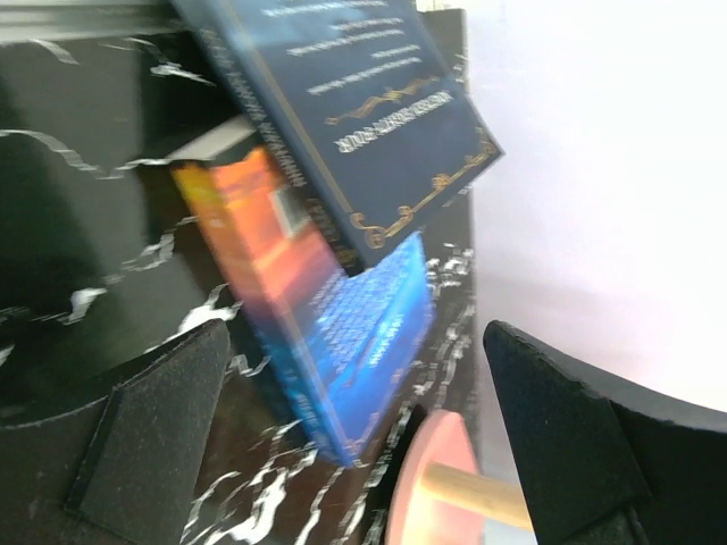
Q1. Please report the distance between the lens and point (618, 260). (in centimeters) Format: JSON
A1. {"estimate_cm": 48.9}

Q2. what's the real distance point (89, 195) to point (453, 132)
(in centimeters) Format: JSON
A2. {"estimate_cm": 18.0}

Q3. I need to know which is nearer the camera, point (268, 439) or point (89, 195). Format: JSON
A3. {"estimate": "point (89, 195)"}

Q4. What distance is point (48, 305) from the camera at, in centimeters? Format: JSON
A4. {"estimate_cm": 13.9}

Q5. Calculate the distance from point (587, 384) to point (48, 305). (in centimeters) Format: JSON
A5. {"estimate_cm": 15.5}

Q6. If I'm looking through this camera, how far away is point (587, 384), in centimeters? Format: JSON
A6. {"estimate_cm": 9.2}

